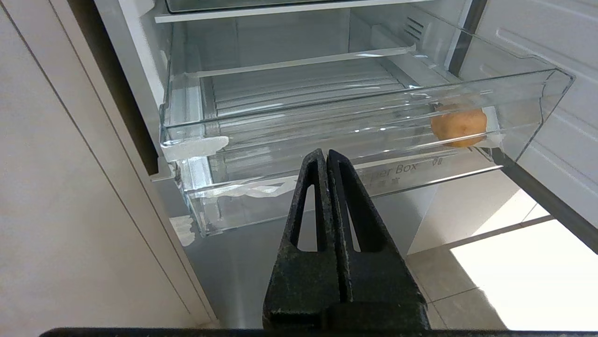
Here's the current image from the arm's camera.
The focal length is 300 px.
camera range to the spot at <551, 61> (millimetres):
330
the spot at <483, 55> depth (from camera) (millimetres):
399
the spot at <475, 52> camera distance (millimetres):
412
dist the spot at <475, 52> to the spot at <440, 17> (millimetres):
108
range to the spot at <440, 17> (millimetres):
479
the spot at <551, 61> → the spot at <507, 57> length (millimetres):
47
